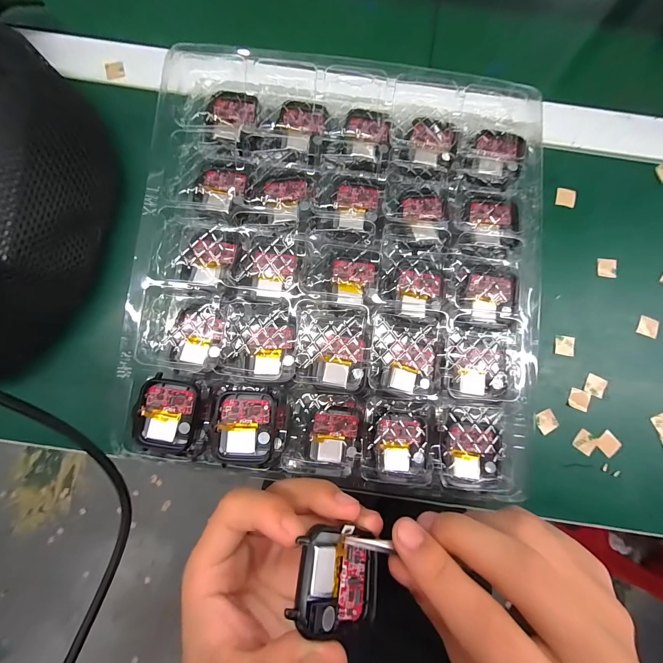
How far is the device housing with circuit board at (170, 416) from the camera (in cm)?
18.5
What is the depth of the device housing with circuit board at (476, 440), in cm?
19.0
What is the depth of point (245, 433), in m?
0.18
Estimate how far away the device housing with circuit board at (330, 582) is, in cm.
12.8
